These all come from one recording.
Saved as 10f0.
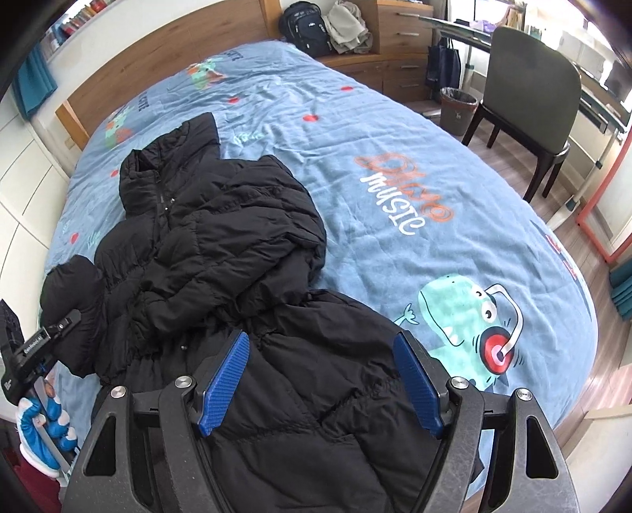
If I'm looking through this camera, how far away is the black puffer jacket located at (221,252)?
About 27.7 cm.

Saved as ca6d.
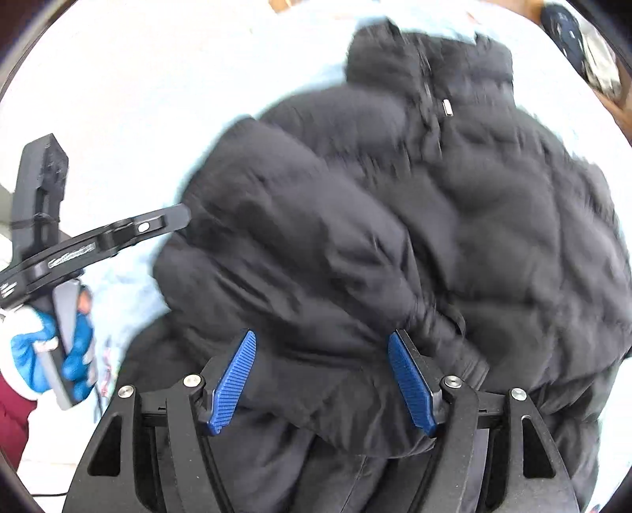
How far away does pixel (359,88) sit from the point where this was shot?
About 25.3 cm.

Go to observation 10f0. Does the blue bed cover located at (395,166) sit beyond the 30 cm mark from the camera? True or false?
True.

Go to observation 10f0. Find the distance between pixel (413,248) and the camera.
About 33.7 cm.

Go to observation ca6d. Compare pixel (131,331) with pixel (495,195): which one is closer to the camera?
Pixel (495,195).

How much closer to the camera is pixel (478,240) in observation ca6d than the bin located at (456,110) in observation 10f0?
88.5 cm.

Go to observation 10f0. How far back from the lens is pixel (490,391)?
About 23.9 cm.

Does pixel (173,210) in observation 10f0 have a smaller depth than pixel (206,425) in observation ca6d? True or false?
False.

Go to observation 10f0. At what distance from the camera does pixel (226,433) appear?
About 19.9 cm.

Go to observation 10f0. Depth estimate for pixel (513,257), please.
About 30.6 cm.

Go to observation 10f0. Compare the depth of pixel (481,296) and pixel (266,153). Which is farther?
Pixel (266,153).

